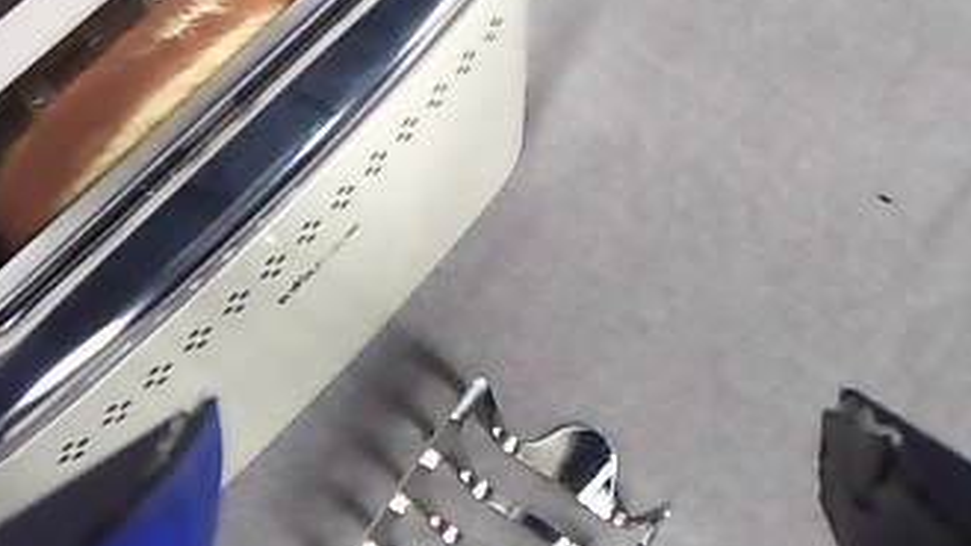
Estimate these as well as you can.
the toaster sideways distance from gripper (mm; count right as positive)	-112
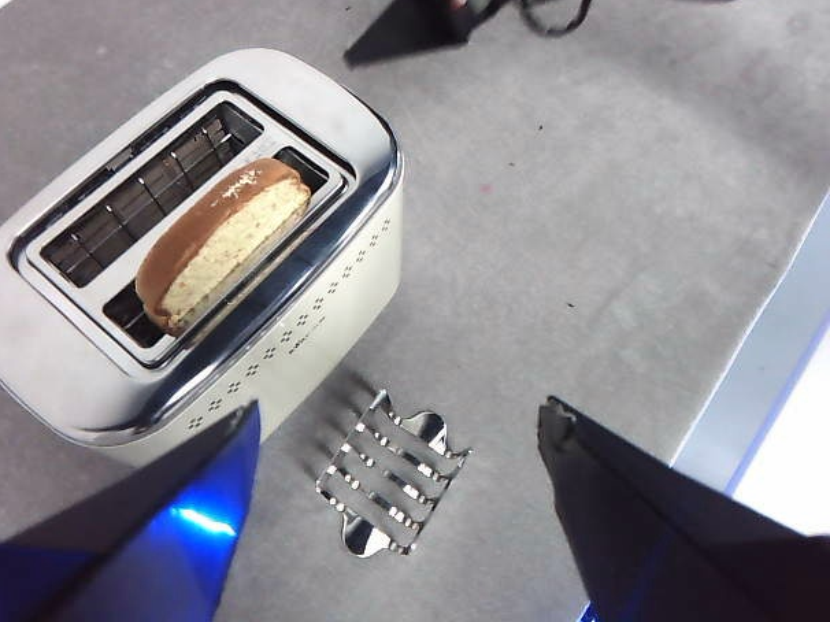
the toaster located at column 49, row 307 sideways distance from gripper (mm; count right as positive)	-185
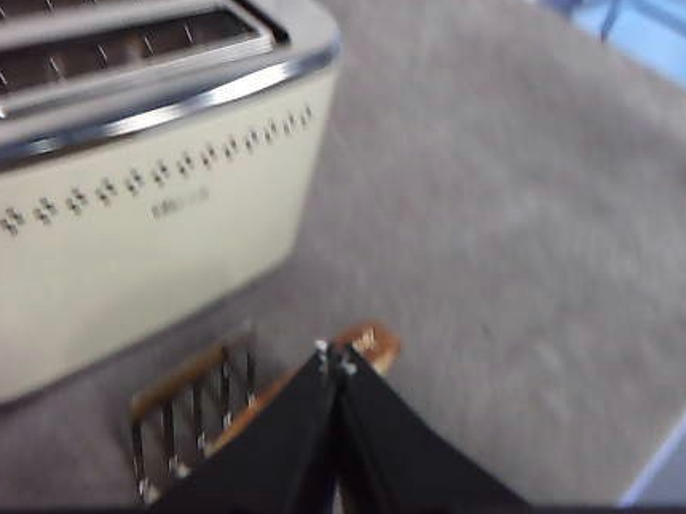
the toaster sideways distance from gripper (mm; count right as positive)	-102
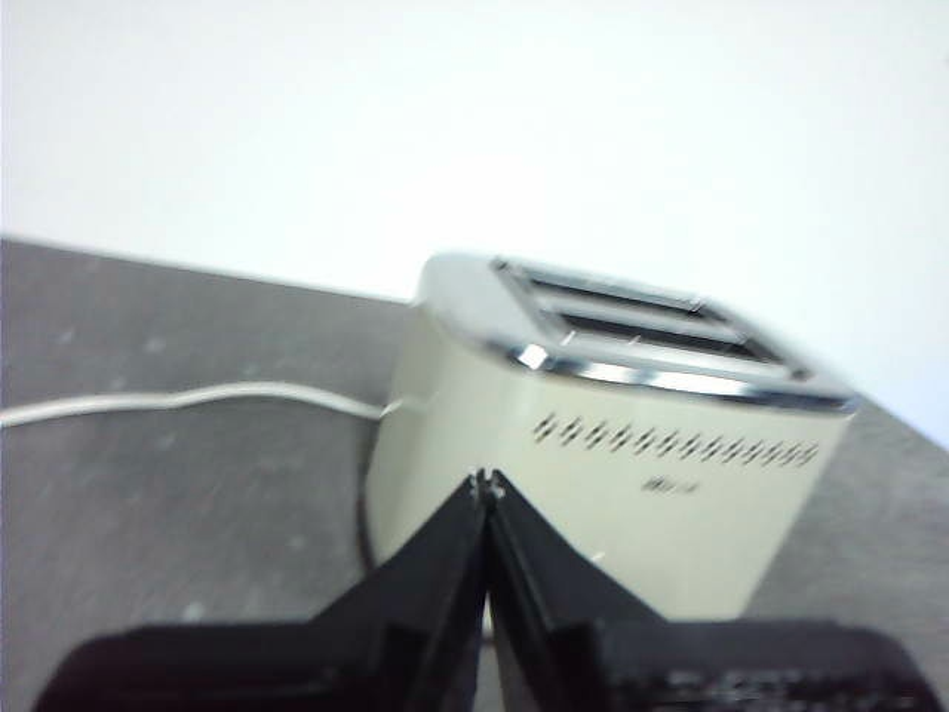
the toaster sideways distance from gripper (mm; positive means right)	+87
